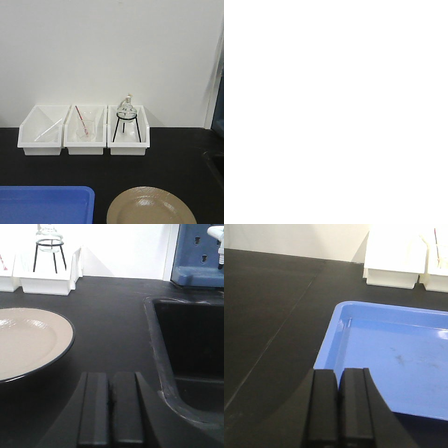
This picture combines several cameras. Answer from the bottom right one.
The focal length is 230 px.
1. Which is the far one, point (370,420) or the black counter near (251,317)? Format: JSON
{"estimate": "black counter near (251,317)"}
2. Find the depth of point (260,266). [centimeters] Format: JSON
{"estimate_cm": 71.1}
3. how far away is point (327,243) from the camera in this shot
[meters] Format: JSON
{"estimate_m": 0.789}
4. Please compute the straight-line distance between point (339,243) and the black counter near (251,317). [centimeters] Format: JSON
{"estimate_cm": 46.7}
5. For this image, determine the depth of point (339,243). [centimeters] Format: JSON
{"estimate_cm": 78.4}
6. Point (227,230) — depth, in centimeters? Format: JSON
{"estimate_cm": 80.4}
